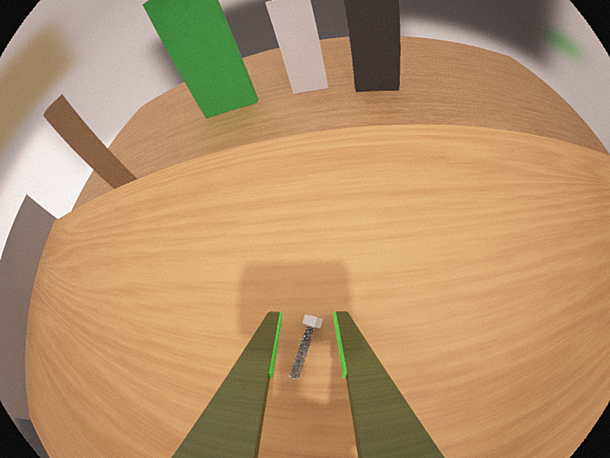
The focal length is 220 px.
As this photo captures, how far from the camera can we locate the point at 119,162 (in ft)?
3.878

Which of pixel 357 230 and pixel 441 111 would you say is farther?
pixel 441 111

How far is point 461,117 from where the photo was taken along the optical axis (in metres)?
1.284

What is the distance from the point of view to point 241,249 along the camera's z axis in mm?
152

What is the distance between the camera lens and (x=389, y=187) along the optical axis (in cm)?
15.2

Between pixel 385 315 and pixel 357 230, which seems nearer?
pixel 385 315

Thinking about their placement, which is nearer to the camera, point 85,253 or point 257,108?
point 85,253

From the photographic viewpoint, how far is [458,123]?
1254mm

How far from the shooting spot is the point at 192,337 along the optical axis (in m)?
0.126

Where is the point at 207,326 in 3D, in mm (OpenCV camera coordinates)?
(-67, 67, 128)

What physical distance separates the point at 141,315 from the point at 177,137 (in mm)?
2488

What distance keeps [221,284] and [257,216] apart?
0.188ft

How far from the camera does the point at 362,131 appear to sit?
0.188 meters

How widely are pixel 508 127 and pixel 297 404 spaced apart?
2291 millimetres

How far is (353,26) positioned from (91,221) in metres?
1.892

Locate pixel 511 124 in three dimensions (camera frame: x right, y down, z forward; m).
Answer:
(1.865, -0.946, 1.164)

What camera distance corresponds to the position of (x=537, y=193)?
11.6cm
